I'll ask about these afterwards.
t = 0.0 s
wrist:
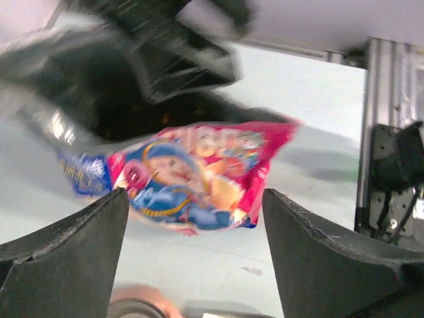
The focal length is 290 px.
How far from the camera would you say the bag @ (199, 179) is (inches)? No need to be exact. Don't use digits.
Twelve inches.
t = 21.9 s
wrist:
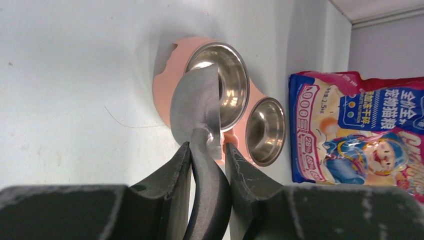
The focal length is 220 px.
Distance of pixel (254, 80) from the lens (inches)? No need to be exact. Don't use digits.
Eighteen inches.
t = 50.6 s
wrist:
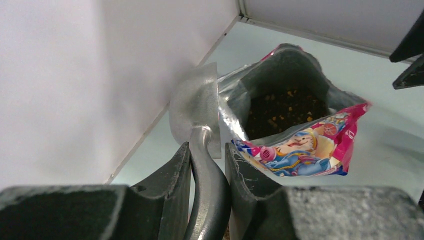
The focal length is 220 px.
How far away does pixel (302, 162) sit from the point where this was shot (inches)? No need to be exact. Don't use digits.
Sixteen inches.
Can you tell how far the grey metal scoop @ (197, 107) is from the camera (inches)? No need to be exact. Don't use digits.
Six inches.
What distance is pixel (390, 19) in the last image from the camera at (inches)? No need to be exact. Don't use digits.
Twenty-four inches.
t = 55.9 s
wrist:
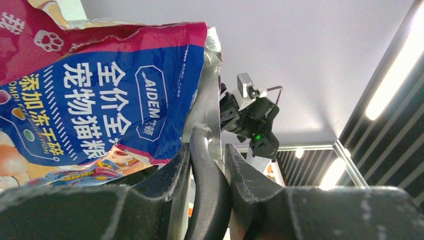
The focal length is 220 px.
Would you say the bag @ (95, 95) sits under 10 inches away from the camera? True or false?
True.
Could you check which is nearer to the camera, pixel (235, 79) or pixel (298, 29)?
Pixel (298, 29).
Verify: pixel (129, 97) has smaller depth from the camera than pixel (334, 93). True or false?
True.
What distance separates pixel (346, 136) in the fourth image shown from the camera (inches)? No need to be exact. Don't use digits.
One hundred eight inches.
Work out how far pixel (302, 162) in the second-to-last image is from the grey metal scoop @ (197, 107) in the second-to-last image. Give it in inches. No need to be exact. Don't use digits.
Thirteen inches.
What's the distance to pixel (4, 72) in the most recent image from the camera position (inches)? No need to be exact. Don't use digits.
Seven inches.
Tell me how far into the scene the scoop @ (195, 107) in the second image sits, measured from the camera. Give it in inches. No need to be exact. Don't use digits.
Six inches.
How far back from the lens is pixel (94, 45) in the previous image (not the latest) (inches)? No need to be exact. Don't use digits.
Twenty inches.
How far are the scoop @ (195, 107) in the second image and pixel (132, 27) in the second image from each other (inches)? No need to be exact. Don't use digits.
Eight inches.
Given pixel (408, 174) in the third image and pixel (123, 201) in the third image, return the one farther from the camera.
Pixel (408, 174) in the third image.
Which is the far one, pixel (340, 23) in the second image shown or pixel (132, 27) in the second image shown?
Pixel (340, 23) in the second image shown.
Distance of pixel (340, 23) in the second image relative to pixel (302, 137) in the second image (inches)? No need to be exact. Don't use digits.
Twenty inches.
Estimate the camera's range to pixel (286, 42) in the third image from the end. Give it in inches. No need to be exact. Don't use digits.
Twenty-one inches.
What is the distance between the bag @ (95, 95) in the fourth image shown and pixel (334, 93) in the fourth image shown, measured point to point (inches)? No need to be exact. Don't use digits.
Thirty-five inches.
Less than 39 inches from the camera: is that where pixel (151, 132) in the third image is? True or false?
True.
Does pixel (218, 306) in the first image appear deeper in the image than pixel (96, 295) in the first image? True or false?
True.
